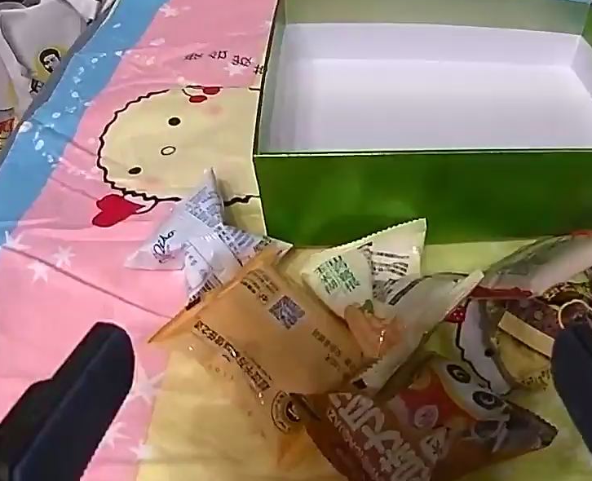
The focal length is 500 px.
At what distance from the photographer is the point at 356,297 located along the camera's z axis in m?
0.235

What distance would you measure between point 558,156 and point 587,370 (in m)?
0.169

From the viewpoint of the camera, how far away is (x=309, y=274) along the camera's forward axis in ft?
0.862

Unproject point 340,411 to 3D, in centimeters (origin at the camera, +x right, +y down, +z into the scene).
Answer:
(1.7, 6.9, 19.2)

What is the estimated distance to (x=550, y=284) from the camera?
203 millimetres

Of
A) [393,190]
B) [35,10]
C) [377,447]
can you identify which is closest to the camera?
[377,447]

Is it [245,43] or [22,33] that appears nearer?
[245,43]

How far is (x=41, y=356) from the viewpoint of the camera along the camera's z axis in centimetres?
24.0

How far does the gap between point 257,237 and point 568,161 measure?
0.545ft

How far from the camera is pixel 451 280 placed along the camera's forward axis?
0.739 ft

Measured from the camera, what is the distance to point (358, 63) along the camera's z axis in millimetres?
397

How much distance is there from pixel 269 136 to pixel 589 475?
0.254 meters

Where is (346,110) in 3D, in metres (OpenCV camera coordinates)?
(0.037, -0.096, 0.361)

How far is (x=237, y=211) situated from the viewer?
12.12 inches

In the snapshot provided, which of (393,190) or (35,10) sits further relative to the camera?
(35,10)

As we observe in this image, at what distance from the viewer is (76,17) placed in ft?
1.706

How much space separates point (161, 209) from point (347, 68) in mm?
199
